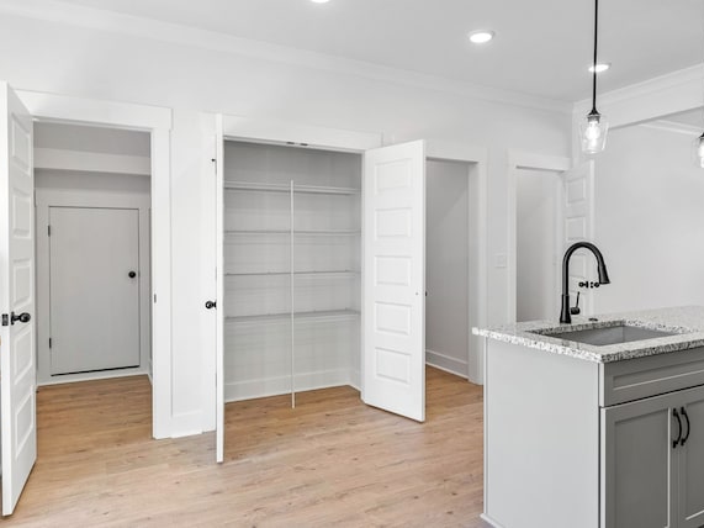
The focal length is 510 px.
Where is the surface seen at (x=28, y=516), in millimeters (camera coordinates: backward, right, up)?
(-2478, -1535, -1199)

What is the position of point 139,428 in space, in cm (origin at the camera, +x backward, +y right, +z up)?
(-366, -150, -116)

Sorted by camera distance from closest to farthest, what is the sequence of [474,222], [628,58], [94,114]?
[94,114]
[628,58]
[474,222]

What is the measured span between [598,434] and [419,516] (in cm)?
102

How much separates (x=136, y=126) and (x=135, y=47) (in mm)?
512

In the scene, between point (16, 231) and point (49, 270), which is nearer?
point (16, 231)

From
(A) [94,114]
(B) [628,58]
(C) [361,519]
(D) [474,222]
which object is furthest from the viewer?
(D) [474,222]

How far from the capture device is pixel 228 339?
14.2ft

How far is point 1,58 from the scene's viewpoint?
3087 millimetres

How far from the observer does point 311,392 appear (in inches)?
178

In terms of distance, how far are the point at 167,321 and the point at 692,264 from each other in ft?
20.3

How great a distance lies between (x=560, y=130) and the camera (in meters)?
5.19

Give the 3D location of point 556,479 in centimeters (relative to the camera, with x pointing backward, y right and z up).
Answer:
(-196, 79, -83)

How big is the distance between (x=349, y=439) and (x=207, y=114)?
244 cm

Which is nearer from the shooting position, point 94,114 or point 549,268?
point 94,114

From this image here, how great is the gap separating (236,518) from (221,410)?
0.72 metres

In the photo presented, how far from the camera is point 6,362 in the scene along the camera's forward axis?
2421 mm

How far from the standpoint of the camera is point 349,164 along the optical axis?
465cm

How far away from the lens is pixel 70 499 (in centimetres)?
264

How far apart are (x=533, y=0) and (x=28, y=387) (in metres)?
3.65

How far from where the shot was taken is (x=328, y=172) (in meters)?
4.63

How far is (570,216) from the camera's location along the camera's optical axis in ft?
16.2

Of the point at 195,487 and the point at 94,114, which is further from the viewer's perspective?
the point at 94,114
